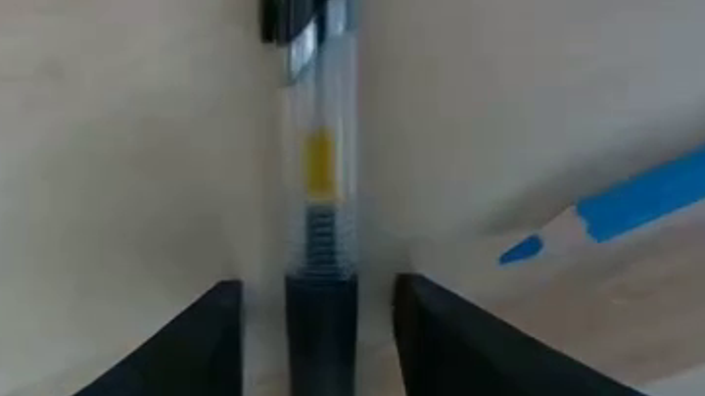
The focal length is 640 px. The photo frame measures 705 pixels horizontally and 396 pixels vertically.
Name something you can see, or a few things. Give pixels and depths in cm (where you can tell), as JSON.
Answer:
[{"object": "clear-barrelled pen", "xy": [316, 169]}, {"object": "light blue pencil", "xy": [700, 169], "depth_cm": 11.0}]

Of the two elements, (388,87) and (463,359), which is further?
(388,87)

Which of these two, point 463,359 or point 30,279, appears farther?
point 30,279

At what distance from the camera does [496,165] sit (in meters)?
0.109

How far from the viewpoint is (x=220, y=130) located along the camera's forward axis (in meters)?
0.101

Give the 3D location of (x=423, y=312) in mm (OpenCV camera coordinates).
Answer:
(10, 16, 93)

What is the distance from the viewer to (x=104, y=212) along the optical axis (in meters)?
0.103

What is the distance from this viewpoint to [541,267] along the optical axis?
0.380 ft

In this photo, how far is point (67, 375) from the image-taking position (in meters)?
0.110

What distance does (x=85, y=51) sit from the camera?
9.5 cm

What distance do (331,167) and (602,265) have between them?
5.2 centimetres

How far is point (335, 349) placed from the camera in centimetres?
10.7

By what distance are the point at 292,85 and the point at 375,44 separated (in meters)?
0.015

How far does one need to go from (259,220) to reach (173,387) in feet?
0.146

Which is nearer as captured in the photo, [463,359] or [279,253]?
[463,359]

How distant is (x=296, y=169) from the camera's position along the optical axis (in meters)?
0.100

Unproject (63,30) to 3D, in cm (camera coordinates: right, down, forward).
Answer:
(-4.5, -2.6, 9.3)

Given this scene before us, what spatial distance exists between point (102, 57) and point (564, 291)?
0.088 metres
